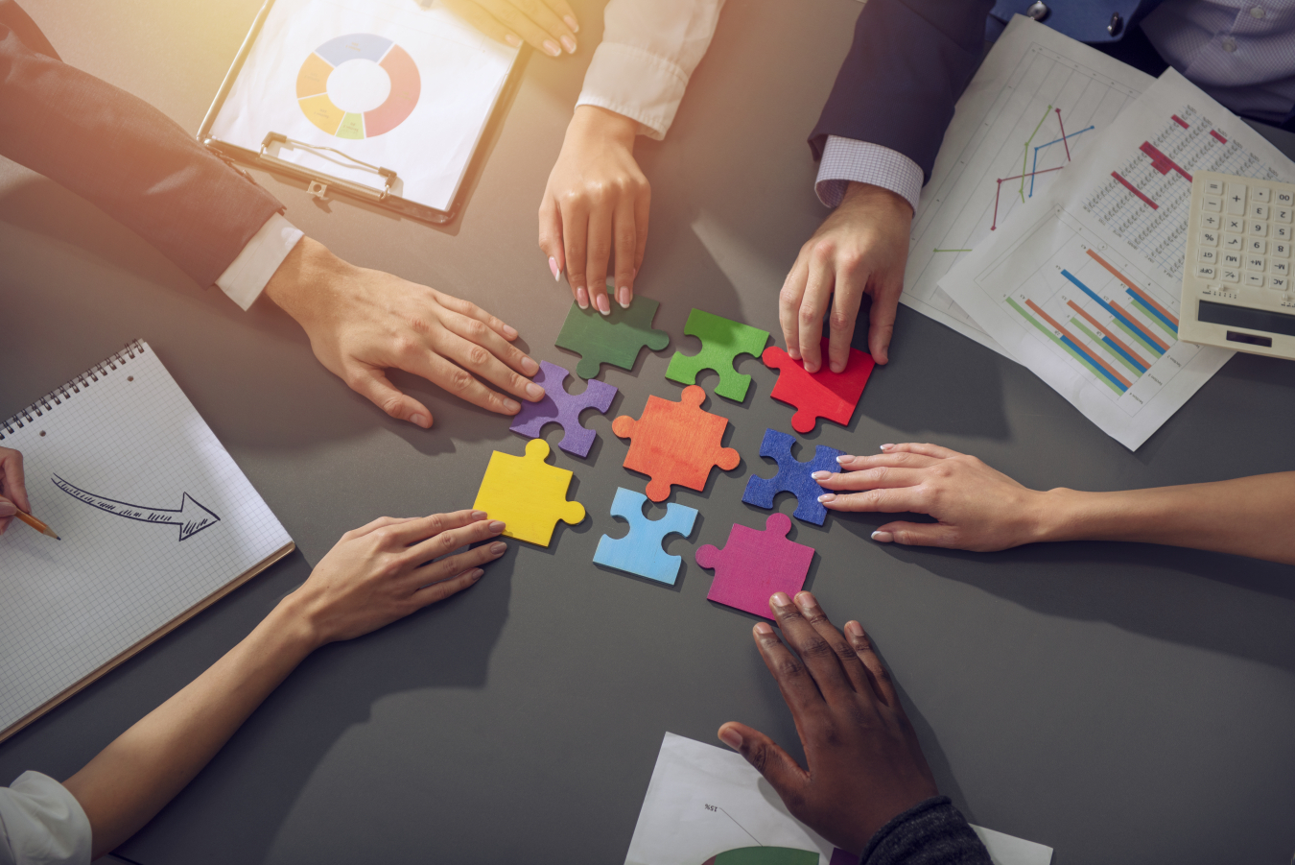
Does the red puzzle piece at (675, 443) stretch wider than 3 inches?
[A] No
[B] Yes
B
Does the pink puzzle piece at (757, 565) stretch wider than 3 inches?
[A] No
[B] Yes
B
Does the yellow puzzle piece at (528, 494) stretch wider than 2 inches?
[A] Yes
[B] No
A
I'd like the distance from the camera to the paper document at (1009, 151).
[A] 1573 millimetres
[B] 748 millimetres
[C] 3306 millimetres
B
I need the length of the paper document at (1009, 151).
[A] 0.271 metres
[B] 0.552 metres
A
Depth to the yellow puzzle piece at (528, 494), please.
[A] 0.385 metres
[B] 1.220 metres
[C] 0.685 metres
C
